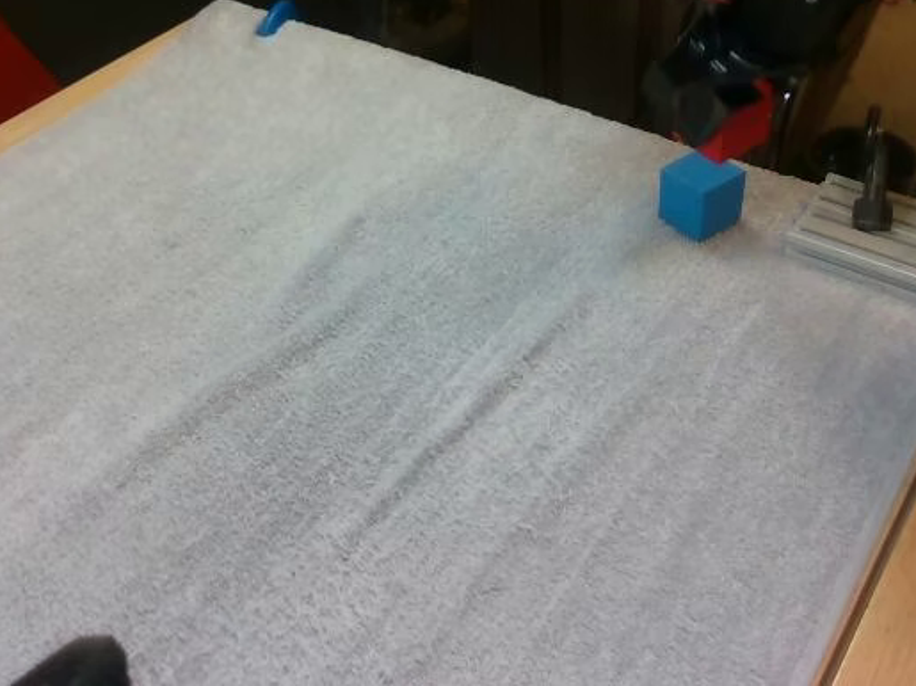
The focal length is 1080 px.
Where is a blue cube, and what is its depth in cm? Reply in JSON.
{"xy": [701, 192], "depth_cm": 69.3}
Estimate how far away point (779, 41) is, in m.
0.56
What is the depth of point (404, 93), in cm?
89.9
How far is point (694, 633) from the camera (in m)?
0.50
